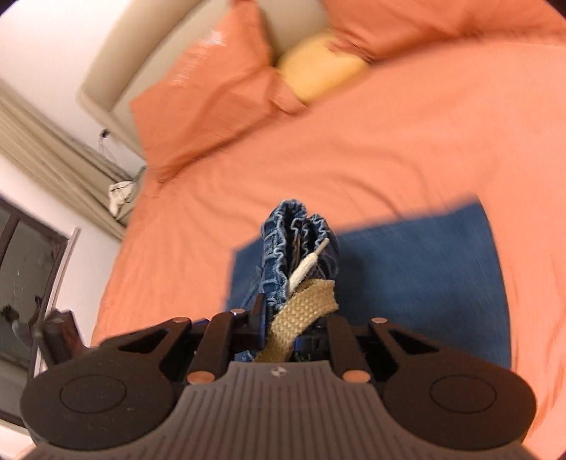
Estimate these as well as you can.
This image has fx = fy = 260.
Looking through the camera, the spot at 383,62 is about 45.0 centimetres away.
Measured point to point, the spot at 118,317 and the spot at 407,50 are 105.5 centimetres apart.
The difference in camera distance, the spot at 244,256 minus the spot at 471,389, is 36.8 centimetres.
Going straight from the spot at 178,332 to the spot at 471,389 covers 8.6 centimetres.
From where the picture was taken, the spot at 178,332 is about 7.5 centimetres away.
